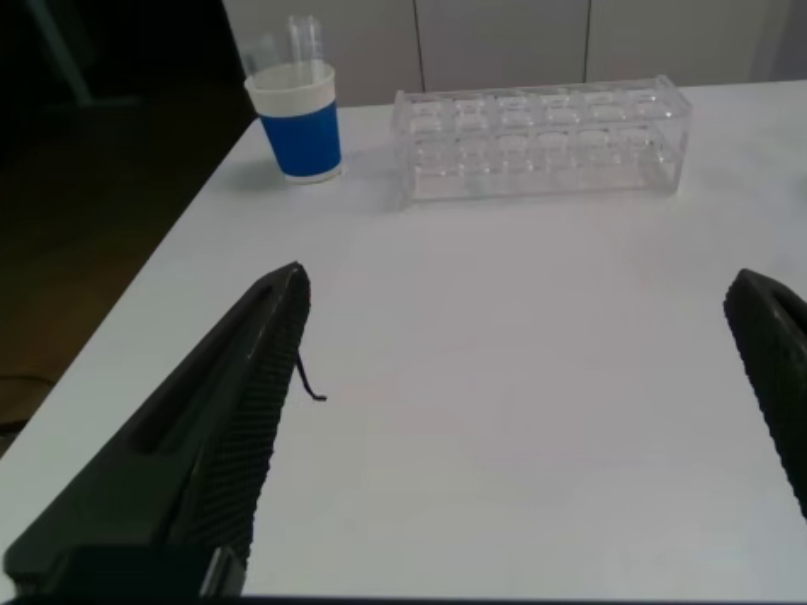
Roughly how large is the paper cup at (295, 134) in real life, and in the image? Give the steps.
True size ~ 10.5 cm
Edge pixels: (287, 63), (302, 183)
Apparent size = sqrt((302 - 287)**2 + (183 - 63)**2) = 121 px
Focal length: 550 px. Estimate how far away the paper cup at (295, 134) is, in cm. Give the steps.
Distance from the camera = focal length * true size / apparent size = 550 * 10.5 / 121 = 47.7 cm
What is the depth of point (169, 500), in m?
0.066
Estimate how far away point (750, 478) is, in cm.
26.5
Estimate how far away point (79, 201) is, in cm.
211.0
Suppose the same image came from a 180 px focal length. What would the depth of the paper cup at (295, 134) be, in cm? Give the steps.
Distance from the camera = focal length * true size / apparent size = 180 * 10.5 / 121 = 15.6 cm
